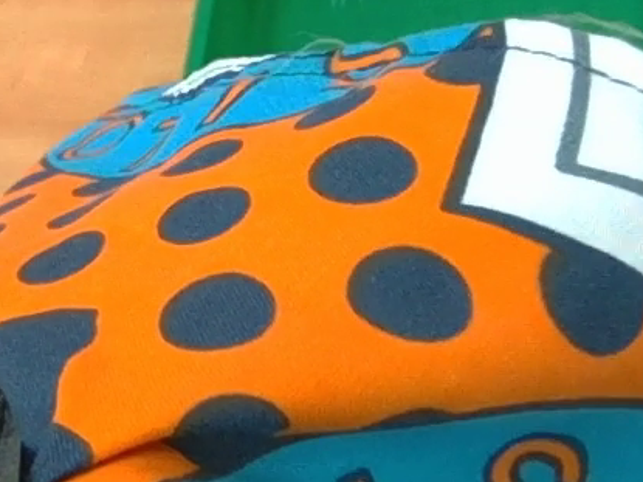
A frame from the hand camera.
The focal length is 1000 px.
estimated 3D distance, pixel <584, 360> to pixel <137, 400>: 1.7 inches
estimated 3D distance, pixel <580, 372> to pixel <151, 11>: 24.3 inches
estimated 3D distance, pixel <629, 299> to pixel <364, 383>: 1.1 inches
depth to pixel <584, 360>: 4.1 inches
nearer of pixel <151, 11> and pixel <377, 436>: pixel <377, 436>
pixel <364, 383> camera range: 3.9 inches
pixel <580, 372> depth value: 4.1 inches
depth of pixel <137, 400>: 3.8 inches
